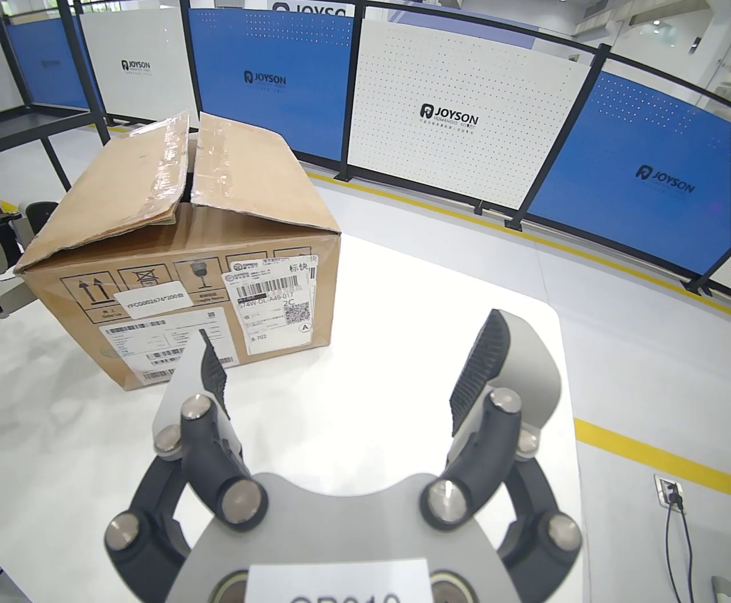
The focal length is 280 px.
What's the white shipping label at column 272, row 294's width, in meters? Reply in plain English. The breadth of the white shipping label at column 272, row 294 is about 0.077 m.
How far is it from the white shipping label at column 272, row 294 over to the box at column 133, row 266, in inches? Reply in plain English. The actual distance between the white shipping label at column 272, row 294 and the box at column 133, row 266 is close to 4.3 in.
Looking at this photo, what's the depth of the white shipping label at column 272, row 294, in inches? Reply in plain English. Relative to the camera, the white shipping label at column 272, row 294 sits at a depth of 10.6 in.
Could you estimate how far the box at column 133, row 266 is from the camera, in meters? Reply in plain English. Seen from the camera, the box at column 133, row 266 lies at a depth of 0.201 m.
